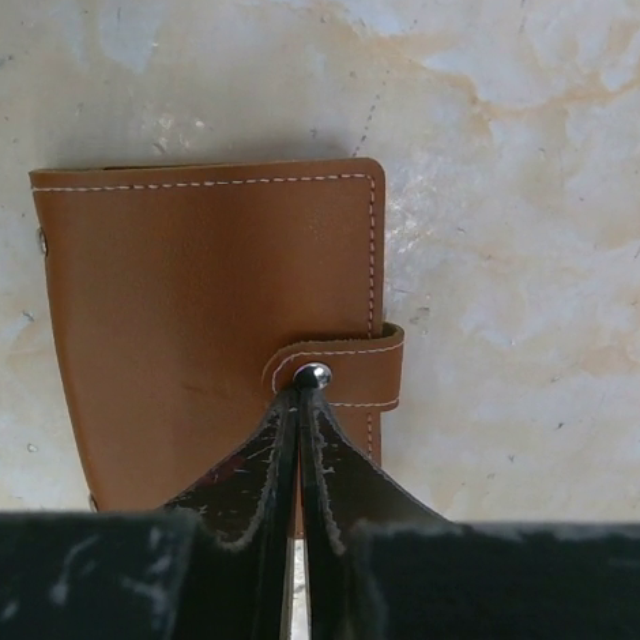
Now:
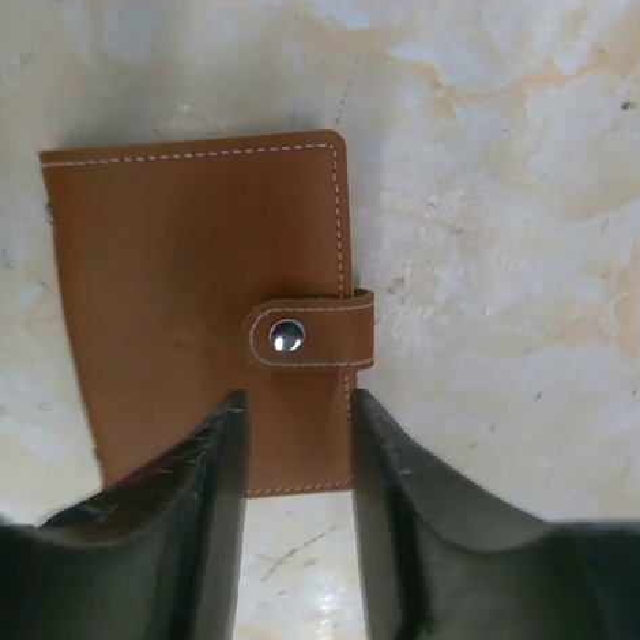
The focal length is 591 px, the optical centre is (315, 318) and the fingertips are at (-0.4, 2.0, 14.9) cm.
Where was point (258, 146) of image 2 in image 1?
[288, 175]
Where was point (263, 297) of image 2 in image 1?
[287, 337]
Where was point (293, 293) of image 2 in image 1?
[319, 333]
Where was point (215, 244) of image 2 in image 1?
[231, 280]
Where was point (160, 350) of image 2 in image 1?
[165, 394]
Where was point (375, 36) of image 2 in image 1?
[408, 43]
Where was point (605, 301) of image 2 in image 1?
[633, 329]
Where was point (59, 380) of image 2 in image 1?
[47, 420]
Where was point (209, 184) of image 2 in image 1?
[230, 215]
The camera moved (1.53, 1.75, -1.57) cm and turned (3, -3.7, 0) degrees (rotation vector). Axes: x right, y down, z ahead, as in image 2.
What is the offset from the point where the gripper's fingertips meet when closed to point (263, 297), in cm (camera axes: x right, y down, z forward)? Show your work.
Match in image 1: (287, 337)
Lens distortion: small
Without the rotation = (287, 337) rotated by (-3, 3.7, 0) degrees = (325, 368)
Shift in y = 368 − 297 = 71 px
Pixels from centre = 368 − 318 = 50 px
Depth = (focal length × move down − pixels from centre × move ahead) ÷ shift = (591 × 1.75 − 50 × (-1.57)) ÷ 71 = (1034.25 − (-78.5)) ÷ 71 = 1112.75 ÷ 71 = 15.7 cm
Right of the camera = (x − centre x) × depth ÷ focal length = (263 − 315) × 15.7 ÷ 591 = -1.4 cm
Down from the camera = (y − centre y) × depth ÷ focal length = (297 − 318) × 15.7 ÷ 591 = -0.6 cm
Offset = (right, down, depth) − fingertips = (-1.4, -0.6, 15.7) − (-0.4, 2.0, 14.9) = (-1.0, -2.6, 0.8) cm
Between the fingers? no
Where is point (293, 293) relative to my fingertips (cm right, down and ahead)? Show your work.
Match in image 1: (319, 333)
Lens distortion: small
Without the rotation = (319, 333) rotated by (-3, 3.7, 0) degrees = (357, 364)
Shift in y = 364 − 293 = 71 px
Pixels from centre = 364 − 318 = 46 px
Depth = (focal length × move down − pixels from centre × move ahead) ÷ shift = (591 × 1.75 − 46 × (-1.57)) ÷ 71 = (1034.25 − (-72.22)) ÷ 71 = 1106.47 ÷ 71 = 15.6 cm
Right of the camera = (x − centre x) × depth ÷ focal length = (293 − 315) × 15.6 ÷ 591 = -0.6 cm
Down from the camera = (y − centre y) × depth ÷ focal length = (293 − 318) × 15.6 ÷ 591 = -0.7 cm
Offset = (right, down, depth) − fingertips = (-0.6, -0.7, 15.6) − (-0.4, 2.0, 14.9) = (-0.2, -2.7, 0.7) cm
Between the fingers? no
